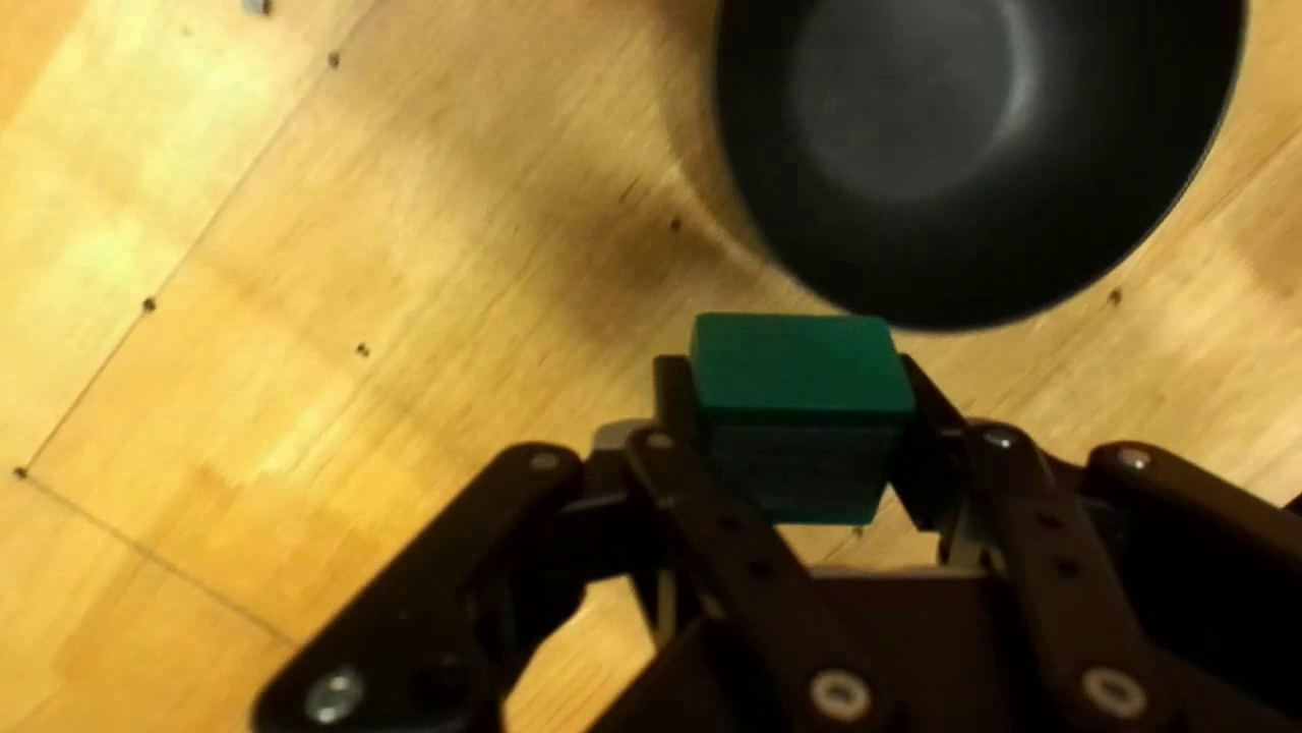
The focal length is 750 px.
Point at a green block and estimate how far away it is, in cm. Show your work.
Location: (803, 361)
Edges: (798, 524), (804, 316)
Apparent size = sqrt((804 - 798)^2 + (524 - 316)^2) = 208 px
Real size ≈ 4.4 cm
Distance from the camera = focal length * real size / apparent size = 750 * 4.4 / 208 = 15.9 cm
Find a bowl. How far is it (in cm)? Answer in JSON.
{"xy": [975, 245], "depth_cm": 33.8}
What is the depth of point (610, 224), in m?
0.35
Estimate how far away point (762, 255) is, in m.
0.36
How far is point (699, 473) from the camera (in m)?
0.11
